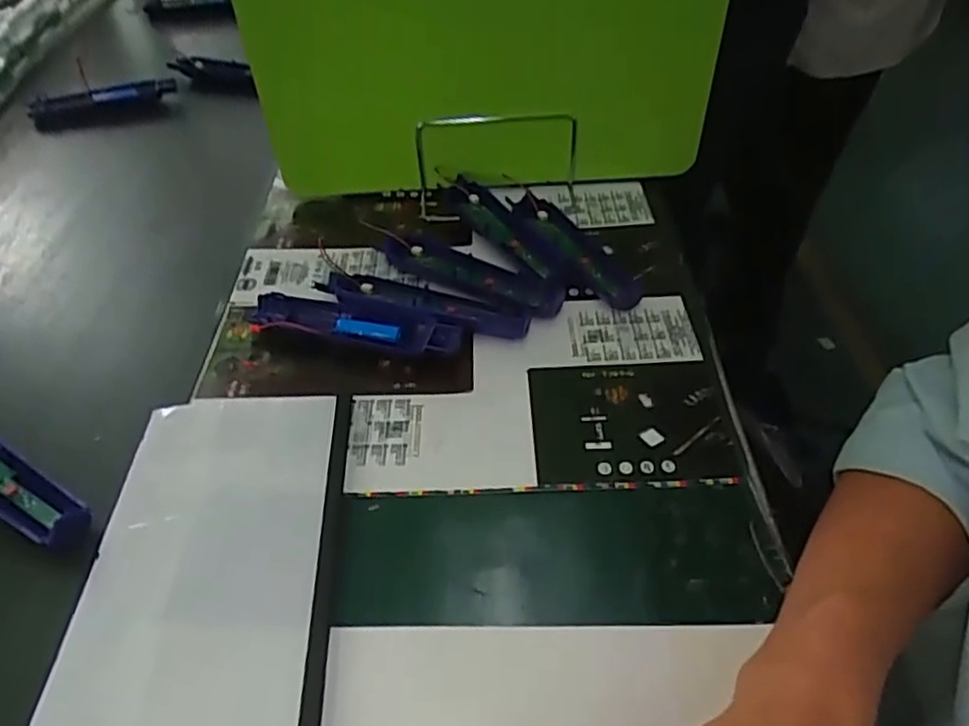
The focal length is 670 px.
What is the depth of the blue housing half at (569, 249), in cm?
57.9
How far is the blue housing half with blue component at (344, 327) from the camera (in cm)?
51.5
